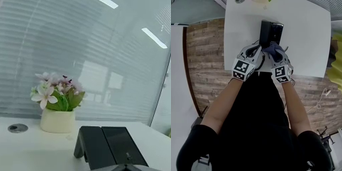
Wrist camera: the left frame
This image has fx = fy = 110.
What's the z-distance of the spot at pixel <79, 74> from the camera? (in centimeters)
51.5 cm
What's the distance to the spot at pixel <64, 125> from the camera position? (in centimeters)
36.1 cm
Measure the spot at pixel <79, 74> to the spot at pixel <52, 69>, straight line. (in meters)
0.117 m
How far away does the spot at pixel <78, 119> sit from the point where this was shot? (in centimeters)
52.0 cm
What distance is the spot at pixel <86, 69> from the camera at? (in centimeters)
52.2 cm
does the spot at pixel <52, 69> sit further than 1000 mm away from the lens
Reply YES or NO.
NO
